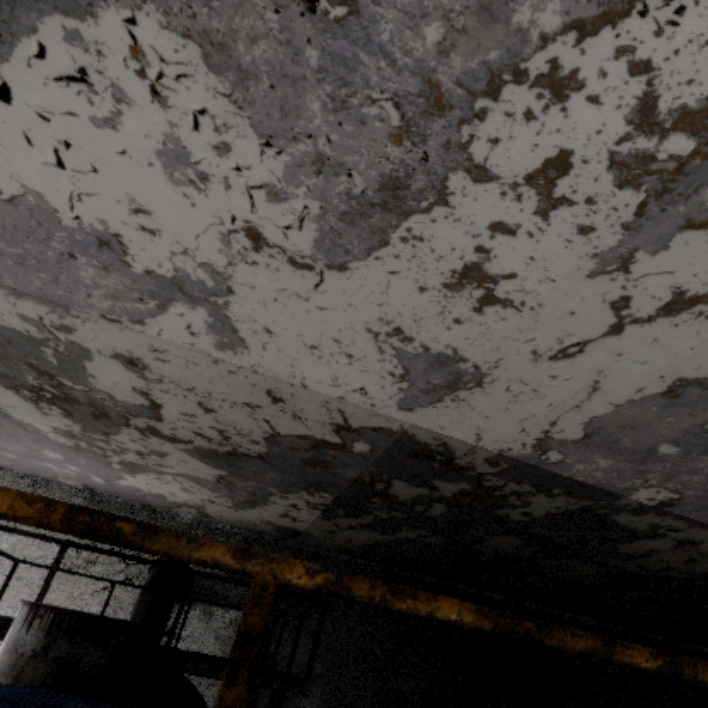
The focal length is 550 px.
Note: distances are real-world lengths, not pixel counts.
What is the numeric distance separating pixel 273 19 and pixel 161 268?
2564 mm

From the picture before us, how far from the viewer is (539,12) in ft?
8.48

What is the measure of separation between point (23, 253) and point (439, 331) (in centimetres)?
371

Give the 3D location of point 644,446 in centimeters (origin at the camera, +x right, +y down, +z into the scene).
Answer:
(318, 101, 551)

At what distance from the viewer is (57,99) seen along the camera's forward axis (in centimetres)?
383

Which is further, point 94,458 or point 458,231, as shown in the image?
point 94,458

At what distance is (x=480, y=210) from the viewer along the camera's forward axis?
11.7 ft

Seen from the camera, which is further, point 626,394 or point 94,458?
point 94,458

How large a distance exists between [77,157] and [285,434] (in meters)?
4.31

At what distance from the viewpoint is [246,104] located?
345cm

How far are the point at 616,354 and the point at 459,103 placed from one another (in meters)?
2.47

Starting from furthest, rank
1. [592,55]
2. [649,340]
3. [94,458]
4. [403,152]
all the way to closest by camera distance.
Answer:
[94,458] → [649,340] → [403,152] → [592,55]

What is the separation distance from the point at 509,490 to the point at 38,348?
20.6 feet

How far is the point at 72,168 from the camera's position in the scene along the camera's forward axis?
14.1ft

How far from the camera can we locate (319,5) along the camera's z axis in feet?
9.43

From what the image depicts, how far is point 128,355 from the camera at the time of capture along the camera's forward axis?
669 cm

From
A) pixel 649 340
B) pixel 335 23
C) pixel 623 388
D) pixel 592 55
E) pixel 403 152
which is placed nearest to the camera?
pixel 592 55

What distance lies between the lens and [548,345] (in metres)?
4.51

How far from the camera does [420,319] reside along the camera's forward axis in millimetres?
4686

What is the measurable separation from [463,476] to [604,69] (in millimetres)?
5741

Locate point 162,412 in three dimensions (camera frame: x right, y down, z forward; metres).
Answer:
(-2.59, 0.88, 8.00)

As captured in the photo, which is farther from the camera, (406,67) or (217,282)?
(217,282)

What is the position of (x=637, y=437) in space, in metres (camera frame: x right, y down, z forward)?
(3.03, 0.89, 5.39)
